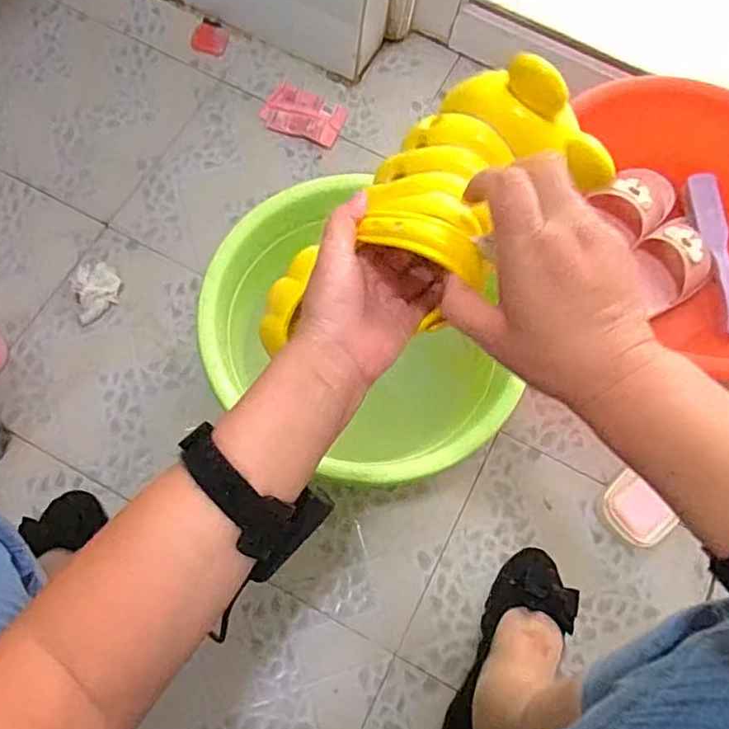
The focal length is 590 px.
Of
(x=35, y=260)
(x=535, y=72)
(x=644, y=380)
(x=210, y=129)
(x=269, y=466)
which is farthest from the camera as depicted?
(x=210, y=129)

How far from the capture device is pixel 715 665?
0.313 metres

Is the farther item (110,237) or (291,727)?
(110,237)

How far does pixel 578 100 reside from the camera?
83.9cm

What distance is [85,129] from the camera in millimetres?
857

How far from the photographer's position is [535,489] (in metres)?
0.742

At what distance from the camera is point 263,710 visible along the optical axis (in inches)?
24.62

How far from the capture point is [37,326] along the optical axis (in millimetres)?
742

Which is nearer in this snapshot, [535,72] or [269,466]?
[269,466]

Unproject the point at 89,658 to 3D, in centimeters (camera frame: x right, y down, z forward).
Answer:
(-13.6, 14.5, 27.6)

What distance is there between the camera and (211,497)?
1.045ft

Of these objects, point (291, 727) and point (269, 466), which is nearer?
point (269, 466)

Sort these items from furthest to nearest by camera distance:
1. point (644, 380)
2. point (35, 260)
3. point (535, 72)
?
point (35, 260)
point (535, 72)
point (644, 380)

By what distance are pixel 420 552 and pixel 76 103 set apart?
81.0cm

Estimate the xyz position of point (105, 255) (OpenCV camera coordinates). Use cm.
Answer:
(-35.4, -14.8, 78.8)

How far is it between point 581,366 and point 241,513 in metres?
0.193

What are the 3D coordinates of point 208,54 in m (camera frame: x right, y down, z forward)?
(-0.244, -0.478, 0.921)

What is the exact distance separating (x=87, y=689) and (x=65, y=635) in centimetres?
2.8

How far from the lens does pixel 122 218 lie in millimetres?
811

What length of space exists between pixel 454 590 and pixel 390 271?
443 mm

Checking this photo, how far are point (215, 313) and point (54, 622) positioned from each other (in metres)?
0.390

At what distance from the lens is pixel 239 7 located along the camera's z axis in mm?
951

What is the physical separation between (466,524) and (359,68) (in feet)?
2.263
